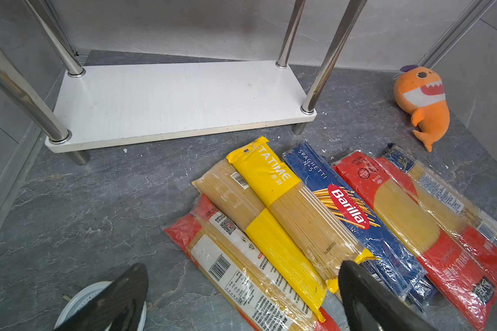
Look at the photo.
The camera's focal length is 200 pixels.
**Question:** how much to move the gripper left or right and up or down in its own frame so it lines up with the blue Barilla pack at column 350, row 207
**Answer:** Shift 18.0 centimeters right and 11.7 centimeters down.

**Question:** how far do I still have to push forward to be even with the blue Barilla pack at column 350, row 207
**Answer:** 19.8 centimeters or so.

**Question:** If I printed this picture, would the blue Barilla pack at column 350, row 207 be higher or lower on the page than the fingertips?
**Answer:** In the picture, the blue Barilla pack at column 350, row 207 appears higher than the fingertips.

